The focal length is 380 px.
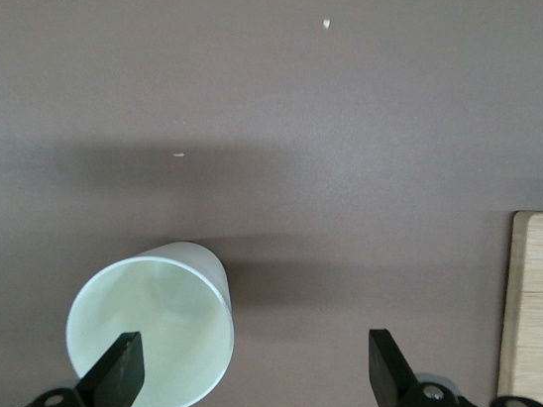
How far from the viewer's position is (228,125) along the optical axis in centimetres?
24.4

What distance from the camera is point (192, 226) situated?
251 mm

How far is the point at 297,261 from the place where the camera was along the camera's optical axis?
0.835 ft

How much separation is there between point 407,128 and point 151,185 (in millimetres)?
170

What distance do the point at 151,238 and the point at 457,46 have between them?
234mm

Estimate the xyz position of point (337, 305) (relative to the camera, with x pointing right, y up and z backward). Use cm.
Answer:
(4.4, -6.9, -25.8)

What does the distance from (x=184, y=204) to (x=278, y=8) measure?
0.451 ft

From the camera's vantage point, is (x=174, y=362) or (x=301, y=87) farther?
(x=301, y=87)

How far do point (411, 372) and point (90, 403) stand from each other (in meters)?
0.096

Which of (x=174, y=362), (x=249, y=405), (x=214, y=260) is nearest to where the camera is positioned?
(x=174, y=362)

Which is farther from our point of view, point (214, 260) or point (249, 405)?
point (249, 405)

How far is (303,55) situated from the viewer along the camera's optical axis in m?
0.241

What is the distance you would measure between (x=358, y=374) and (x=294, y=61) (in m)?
0.214

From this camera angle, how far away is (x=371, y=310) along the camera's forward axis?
259 millimetres

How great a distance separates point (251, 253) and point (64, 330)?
5.27 inches

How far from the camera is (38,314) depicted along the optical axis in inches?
10.04

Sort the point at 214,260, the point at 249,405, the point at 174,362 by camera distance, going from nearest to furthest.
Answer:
the point at 174,362 < the point at 214,260 < the point at 249,405

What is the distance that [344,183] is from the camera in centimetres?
25.0

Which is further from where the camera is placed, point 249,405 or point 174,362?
point 249,405

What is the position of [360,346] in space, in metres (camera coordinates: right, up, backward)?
(0.061, -0.098, -0.262)

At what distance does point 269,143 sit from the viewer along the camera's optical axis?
0.246m

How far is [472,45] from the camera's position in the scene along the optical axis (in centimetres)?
24.2

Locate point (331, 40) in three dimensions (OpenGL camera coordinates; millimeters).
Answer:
(38, 104, -240)
